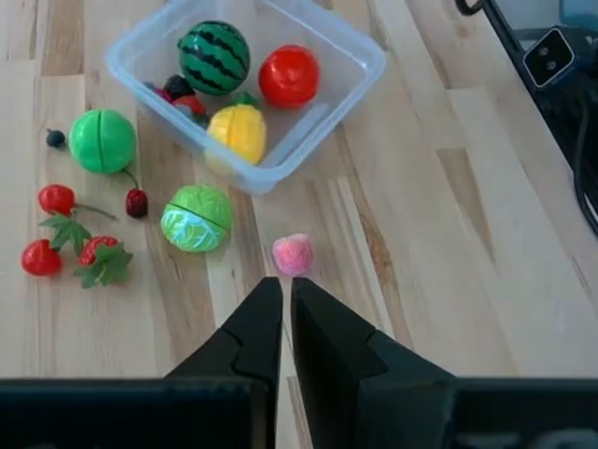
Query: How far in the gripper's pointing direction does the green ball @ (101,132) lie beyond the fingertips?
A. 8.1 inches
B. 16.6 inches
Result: A
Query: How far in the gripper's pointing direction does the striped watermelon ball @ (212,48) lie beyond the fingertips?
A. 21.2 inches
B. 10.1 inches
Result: B
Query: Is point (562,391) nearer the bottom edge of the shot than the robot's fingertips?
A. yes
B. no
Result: A
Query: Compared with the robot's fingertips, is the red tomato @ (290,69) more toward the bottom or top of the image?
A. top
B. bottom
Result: A
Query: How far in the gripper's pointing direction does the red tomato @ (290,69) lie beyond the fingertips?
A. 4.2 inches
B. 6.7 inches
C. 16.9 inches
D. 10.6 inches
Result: D
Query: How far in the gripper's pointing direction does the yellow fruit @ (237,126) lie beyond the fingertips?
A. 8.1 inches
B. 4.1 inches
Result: A
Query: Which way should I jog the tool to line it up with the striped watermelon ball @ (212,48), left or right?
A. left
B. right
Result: A
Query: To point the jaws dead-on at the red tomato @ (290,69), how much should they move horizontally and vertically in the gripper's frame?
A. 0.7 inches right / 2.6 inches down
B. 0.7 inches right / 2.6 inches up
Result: B
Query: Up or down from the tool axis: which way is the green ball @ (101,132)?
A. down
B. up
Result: B
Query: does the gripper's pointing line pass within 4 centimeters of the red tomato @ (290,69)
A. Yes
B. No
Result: B
